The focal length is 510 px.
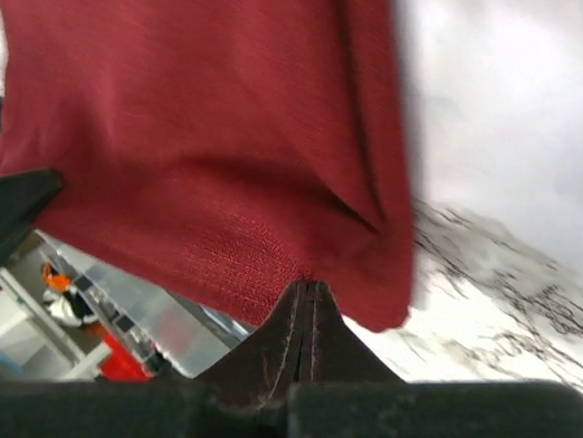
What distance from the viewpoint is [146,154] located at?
8.56 inches

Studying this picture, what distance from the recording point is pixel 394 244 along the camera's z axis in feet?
0.55

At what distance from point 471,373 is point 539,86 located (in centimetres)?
13.8

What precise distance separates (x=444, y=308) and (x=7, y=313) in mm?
2382

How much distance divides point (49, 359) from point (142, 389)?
2492mm

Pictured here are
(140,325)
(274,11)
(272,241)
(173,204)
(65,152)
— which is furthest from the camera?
(140,325)

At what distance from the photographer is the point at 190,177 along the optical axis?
202 millimetres

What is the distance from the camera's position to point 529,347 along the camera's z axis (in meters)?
0.17

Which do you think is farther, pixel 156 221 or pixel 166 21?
pixel 156 221

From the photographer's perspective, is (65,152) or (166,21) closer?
(166,21)

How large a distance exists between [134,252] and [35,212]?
0.05 meters

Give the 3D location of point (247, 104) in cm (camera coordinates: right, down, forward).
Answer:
(-1.4, -3.7, 16.9)

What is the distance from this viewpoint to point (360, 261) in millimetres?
174

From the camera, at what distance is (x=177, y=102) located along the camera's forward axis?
192mm

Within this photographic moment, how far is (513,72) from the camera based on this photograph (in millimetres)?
106

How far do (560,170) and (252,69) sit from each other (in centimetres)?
9.0

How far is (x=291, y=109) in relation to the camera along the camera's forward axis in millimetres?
148

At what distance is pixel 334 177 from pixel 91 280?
868mm

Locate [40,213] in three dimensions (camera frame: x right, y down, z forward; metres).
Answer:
(-0.112, -0.002, 0.236)

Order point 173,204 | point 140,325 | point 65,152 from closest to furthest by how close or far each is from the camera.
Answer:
point 173,204
point 65,152
point 140,325

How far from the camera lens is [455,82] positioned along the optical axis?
118 mm

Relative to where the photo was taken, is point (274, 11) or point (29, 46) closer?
point (274, 11)

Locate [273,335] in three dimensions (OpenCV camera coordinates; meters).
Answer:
(-0.003, 0.023, 0.101)
